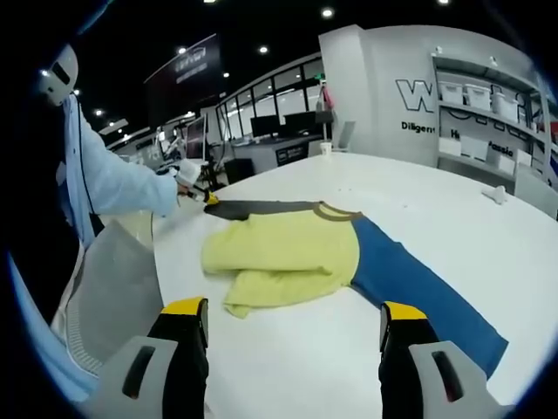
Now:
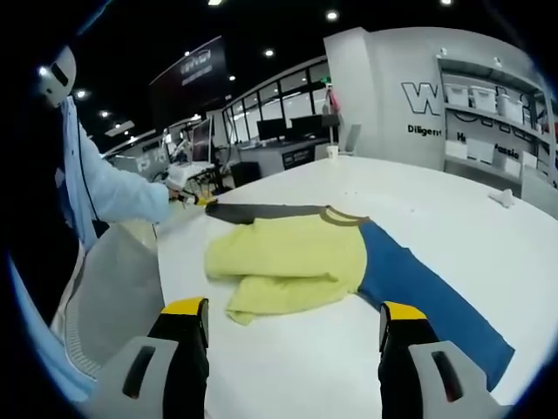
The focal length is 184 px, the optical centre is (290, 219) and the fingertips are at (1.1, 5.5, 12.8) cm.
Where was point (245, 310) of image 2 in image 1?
[241, 304]
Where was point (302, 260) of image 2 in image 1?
[296, 254]
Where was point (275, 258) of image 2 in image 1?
[270, 253]
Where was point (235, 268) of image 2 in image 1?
[232, 263]
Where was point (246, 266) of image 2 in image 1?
[242, 261]
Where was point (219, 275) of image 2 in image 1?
[215, 270]
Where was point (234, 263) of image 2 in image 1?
[231, 258]
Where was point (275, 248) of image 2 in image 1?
[270, 243]
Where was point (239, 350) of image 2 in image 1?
[237, 343]
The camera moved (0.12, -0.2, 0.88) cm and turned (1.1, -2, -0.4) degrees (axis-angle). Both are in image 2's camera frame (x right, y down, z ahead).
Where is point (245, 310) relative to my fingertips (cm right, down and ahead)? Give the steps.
In image 1: (241, 304)
Lens distortion: too large to triangulate
Estimated depth ≈ 24.5 cm
Right of the camera ≈ -6.7 cm
Down from the camera ≈ 13.6 cm
From the fingertips = (right, down, depth) − fingertips = (-6.7, 13.6, 24.5) − (1.1, 5.5, 12.8) = (-7.8, 8.1, 11.7) cm
If I closed now, would that point be between the fingertips? no
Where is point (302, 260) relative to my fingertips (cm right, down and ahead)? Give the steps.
In image 1: (296, 254)
Lens distortion: small
With the camera's turn undone = (296, 254) rotated by (-1.1, 2, 0.4) degrees = (302, 258)
Shift in y = 258 − 260 = -2 px, too small to triangulate
Estimated depth ≈ 33.7 cm
Right of the camera ≈ 2.2 cm
Down from the camera ≈ 7.7 cm
From the fingertips = (right, down, depth) − fingertips = (2.2, 7.7, 33.7) − (1.1, 5.5, 12.8) = (1.1, 2.2, 20.9) cm
If I closed now, would that point be between the fingertips? no
